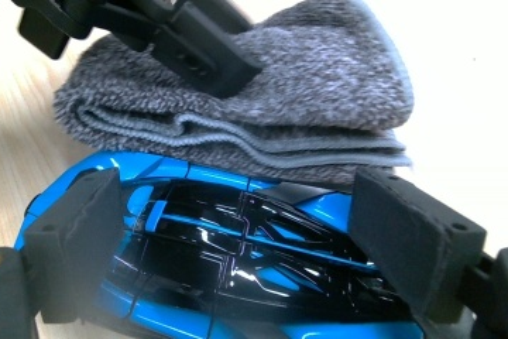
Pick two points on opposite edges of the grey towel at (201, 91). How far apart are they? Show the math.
Actual size: about 13.6 cm
Edges: (58, 91), (411, 91)
Size in pixels = 411 - 58 = 353 px
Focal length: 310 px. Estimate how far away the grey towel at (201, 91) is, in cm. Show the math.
Depth = focal length * actual size / size in pixels = 310 * 13.6 / 353 = 11.9 cm
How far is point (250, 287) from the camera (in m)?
0.087
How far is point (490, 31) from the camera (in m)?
0.199
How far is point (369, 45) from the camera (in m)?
0.123
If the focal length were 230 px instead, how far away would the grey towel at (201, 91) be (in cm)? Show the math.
Depth = focal length * actual size / size in pixels = 230 * 13.6 / 353 = 8.9 cm
